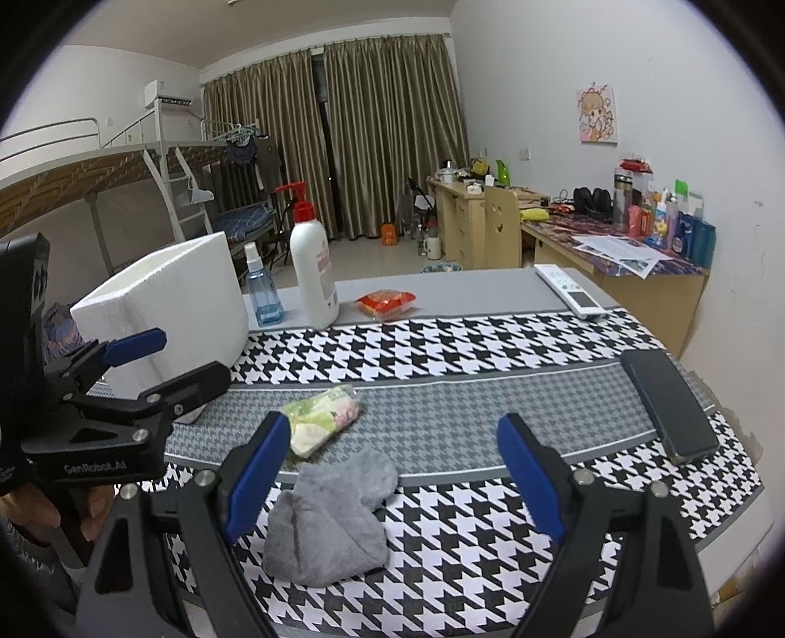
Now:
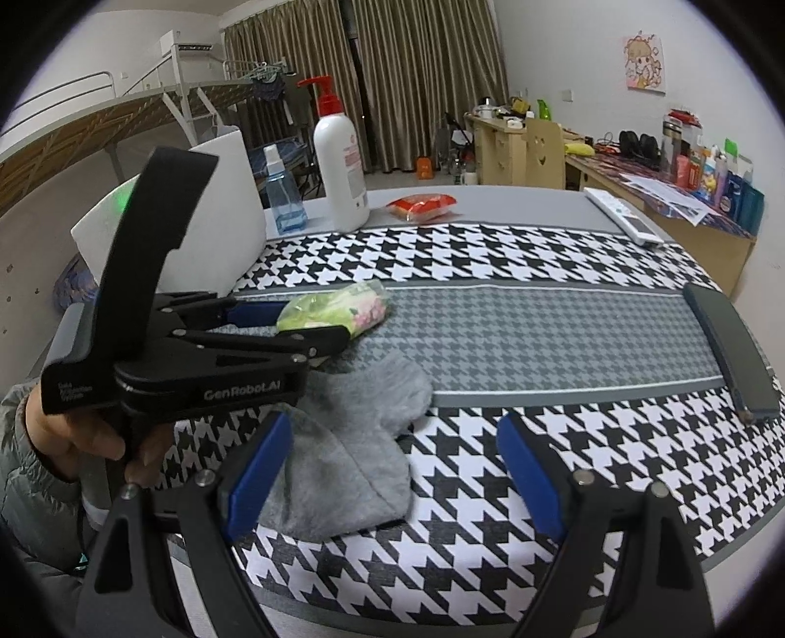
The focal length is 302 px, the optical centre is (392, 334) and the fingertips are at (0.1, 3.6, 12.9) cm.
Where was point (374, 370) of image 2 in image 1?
[353, 461]
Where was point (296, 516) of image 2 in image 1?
[306, 569]
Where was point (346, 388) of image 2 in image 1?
[333, 475]
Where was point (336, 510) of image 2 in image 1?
[335, 563]
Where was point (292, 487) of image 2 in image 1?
[300, 549]
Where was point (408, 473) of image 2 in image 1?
[384, 535]
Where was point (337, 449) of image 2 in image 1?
[330, 521]
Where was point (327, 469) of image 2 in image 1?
[325, 535]
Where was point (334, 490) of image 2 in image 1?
[332, 550]
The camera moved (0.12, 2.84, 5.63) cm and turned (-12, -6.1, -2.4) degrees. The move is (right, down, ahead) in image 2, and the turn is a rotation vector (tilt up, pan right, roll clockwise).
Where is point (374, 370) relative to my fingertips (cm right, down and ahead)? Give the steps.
In image 1: (353, 461)
Lens distortion: too large to triangulate
Depth ≈ 17.6 cm
Right of the camera = (x - centre x) × depth / focal length = (374 - 392) × 17.6 / 302 = -1.0 cm
Down from the camera = (y - centre y) × depth / focal length = (370 - 334) × 17.6 / 302 = 2.1 cm
From the fingertips = (right, down, depth) - fingertips = (-1.0, 2.1, 17.6) - (0.1, 3.6, 12.9) = (-1.1, -1.5, 4.7) cm
Between the fingers? no
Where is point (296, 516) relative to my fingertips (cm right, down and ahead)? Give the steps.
In image 1: (306, 569)
Lens distortion: too large to triangulate
Depth ≈ 11.4 cm
Right of the camera ≈ -4.4 cm
Down from the camera ≈ 8.3 cm
From the fingertips = (right, down, depth) - fingertips = (-4.4, 8.3, 11.4) - (0.1, 3.6, 12.9) = (-4.5, 4.7, -1.5) cm
Between the fingers? no
